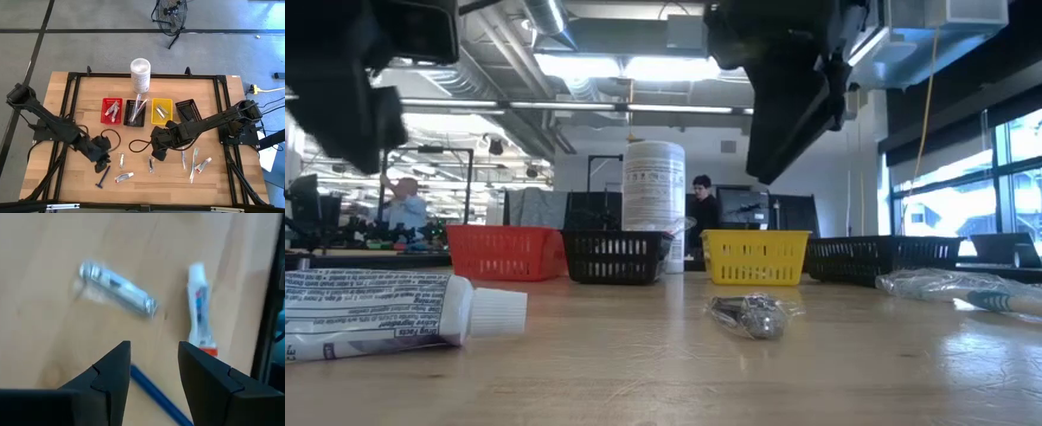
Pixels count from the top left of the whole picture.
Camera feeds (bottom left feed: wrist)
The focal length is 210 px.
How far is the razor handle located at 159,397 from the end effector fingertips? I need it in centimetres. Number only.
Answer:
10
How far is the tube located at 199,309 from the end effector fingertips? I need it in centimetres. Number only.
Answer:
12
